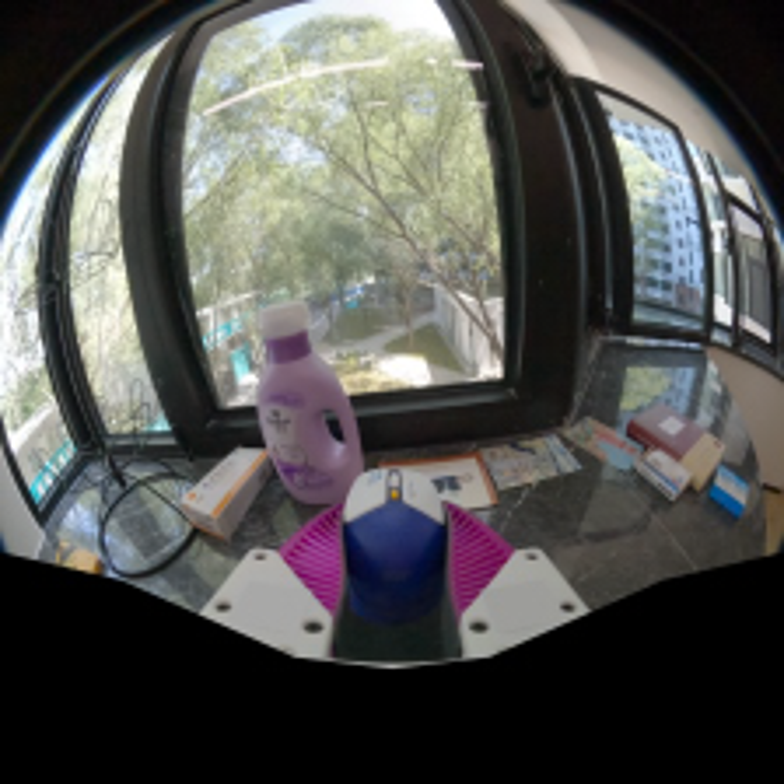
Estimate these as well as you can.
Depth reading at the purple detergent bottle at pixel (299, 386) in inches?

~13.1 inches

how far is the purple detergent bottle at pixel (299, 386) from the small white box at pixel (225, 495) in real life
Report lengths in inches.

~7.6 inches

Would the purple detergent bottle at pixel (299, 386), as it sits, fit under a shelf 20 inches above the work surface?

yes

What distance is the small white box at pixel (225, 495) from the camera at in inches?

~14.0 inches

